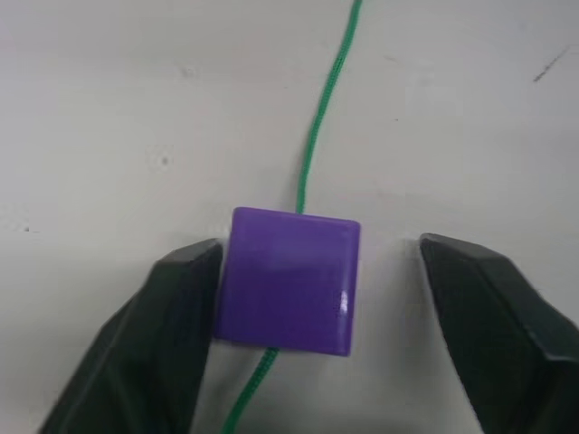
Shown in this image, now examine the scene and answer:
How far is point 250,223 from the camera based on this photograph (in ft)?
0.28

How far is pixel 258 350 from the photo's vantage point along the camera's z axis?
3.76 inches

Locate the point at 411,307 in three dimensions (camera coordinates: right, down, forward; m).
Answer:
(0.034, 0.026, 0.100)

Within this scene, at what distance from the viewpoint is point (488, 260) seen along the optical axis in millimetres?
73

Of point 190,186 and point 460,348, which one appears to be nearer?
point 460,348

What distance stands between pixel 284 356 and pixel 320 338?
0.02 meters

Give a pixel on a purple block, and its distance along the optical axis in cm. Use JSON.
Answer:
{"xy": [289, 281], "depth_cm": 8.2}

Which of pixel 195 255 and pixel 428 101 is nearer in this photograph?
pixel 195 255

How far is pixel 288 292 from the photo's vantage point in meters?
0.08

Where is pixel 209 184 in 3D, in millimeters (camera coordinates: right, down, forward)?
(-25, -10, 110)

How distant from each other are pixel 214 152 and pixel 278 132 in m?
0.02

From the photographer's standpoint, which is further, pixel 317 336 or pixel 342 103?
pixel 342 103

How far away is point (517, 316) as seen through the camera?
61 mm

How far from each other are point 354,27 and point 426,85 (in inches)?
1.23

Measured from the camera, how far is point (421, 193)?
0.354 ft

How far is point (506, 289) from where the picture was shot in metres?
0.07

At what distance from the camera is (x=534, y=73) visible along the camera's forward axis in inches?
4.65

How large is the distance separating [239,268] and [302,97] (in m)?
0.06
